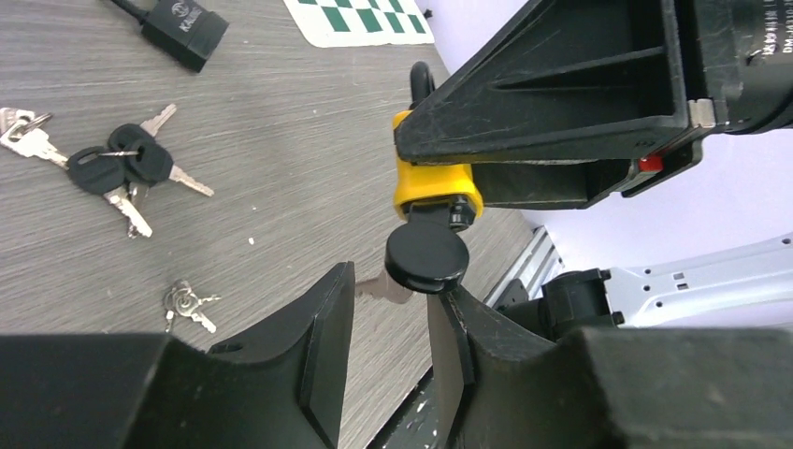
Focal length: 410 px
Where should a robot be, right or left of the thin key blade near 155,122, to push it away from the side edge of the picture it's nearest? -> Left.
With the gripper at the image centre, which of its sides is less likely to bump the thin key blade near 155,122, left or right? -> Right.
